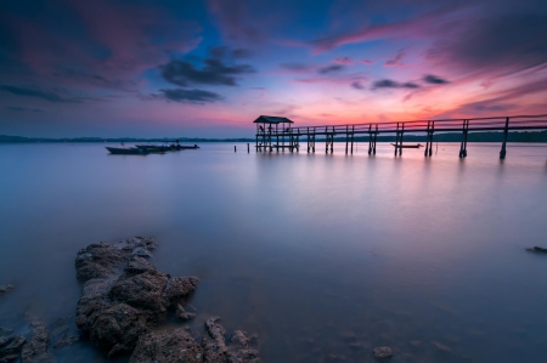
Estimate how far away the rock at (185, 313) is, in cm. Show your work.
Edge pixels: (176, 304), (195, 315)
Physical size ≈ 30.8 cm
Size in the image = sqrt((195 - 176)^2 + (315 - 304)^2) = 22 px
Focal length ≈ 260 px
Depth = focal length * physical size / size in the image = 260 * 30.8 / 22 = 364.0 cm
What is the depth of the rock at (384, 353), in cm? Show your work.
Edge pixels: (373, 353), (392, 351)
Physical size ≈ 20.8 cm
Size in the image = sqrt((392 - 373)^2 + (353 - 351)^2) = 19 px
Depth = focal length * physical size / size in the image = 260 * 20.8 / 19 = 284.6 cm
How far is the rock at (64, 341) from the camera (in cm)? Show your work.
Edge pixels: (53, 345), (79, 337)
Physical size ≈ 32.4 cm
Size in the image = sqrt((79 - 53)^2 + (345 - 337)^2) = 27 px
Depth = focal length * physical size / size in the image = 260 * 32.4 / 27 = 312.0 cm
